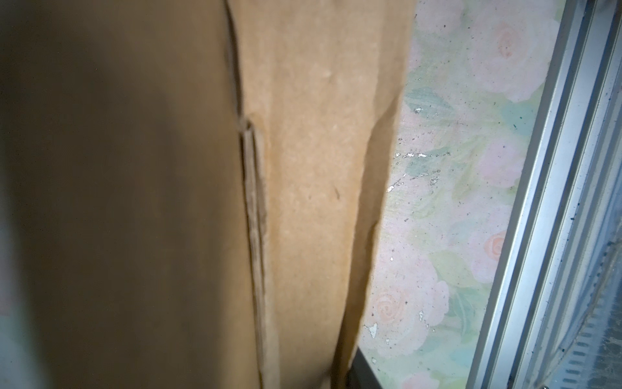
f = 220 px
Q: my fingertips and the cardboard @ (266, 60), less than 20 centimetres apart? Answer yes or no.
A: yes
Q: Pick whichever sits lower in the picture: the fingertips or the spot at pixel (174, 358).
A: the spot at pixel (174, 358)
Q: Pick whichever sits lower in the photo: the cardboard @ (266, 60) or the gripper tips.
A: the gripper tips
